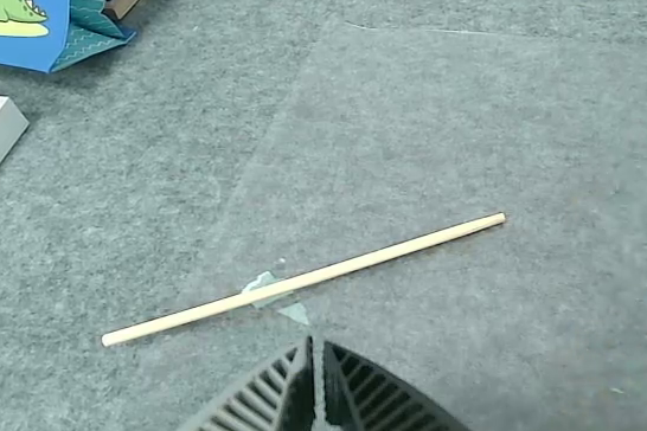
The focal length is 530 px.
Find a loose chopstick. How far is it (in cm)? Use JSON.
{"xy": [299, 278], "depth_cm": 24.8}
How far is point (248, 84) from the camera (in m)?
0.333
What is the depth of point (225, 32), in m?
0.366
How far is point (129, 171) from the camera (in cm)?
30.1
